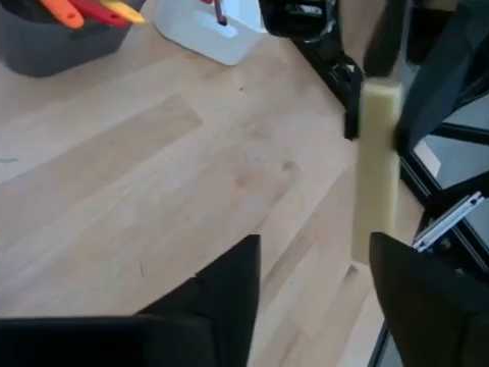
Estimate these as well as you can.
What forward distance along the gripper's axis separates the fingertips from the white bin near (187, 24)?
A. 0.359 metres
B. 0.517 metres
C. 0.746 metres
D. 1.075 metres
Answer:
A
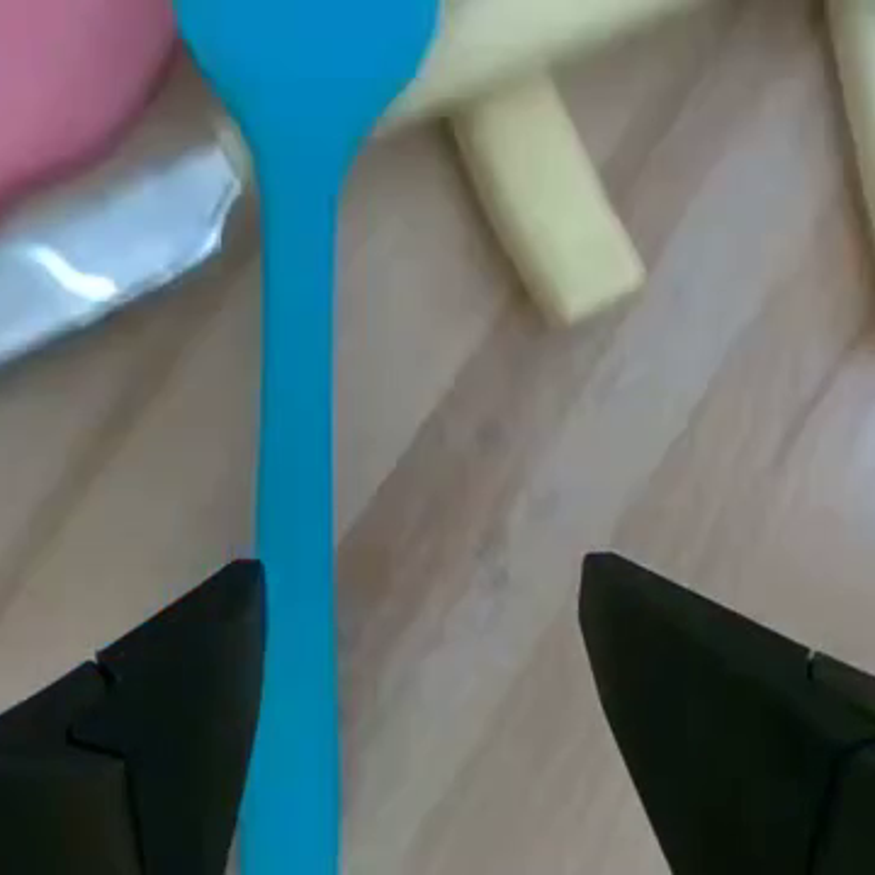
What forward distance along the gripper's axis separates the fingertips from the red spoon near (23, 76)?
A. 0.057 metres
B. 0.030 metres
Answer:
B
